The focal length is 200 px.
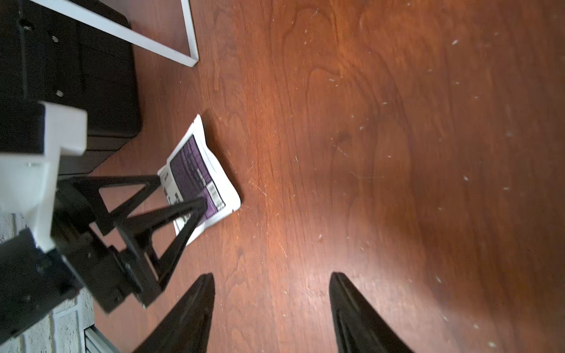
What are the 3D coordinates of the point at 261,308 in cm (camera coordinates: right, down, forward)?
(-1.0, 11.0, 17.1)

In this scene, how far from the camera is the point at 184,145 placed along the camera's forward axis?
0.220 metres

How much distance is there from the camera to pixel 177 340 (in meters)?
0.066

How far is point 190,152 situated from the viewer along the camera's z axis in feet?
0.699

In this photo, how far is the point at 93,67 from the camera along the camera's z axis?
0.875 ft

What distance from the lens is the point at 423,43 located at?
0.105m

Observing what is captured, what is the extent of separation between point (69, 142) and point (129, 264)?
0.091 m

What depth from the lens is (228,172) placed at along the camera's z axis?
0.620ft

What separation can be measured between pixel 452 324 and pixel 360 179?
81 mm

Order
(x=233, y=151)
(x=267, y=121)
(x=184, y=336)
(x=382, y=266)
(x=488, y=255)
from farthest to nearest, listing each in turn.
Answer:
(x=233, y=151)
(x=267, y=121)
(x=382, y=266)
(x=488, y=255)
(x=184, y=336)

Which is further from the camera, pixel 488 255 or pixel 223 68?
pixel 223 68

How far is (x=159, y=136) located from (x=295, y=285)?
24.1 centimetres

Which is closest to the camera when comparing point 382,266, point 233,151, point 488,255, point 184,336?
point 184,336

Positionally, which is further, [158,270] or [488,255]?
[158,270]

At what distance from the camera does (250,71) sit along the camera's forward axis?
6.73 inches

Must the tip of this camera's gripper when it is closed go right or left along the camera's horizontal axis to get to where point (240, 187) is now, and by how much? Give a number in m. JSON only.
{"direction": "left", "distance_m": 0.030}

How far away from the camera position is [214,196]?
0.196 meters

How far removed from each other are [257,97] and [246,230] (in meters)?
0.108

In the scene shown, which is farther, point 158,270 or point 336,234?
point 158,270

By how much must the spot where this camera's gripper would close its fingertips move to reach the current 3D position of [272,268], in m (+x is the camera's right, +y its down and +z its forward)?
(-0.001, 0.023, 0.069)

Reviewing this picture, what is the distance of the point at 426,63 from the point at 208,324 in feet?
0.533

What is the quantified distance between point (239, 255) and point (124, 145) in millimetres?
287

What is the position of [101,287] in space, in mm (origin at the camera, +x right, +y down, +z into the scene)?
(-122, 76, 140)

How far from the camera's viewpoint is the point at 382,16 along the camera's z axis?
0.376 feet

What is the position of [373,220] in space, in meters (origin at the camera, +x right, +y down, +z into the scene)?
(0.061, 0.027, 0.120)

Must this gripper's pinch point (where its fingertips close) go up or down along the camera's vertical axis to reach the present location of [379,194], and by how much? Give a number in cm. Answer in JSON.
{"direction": "up", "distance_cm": 3.9}

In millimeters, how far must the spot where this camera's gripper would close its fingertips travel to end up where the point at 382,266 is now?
68
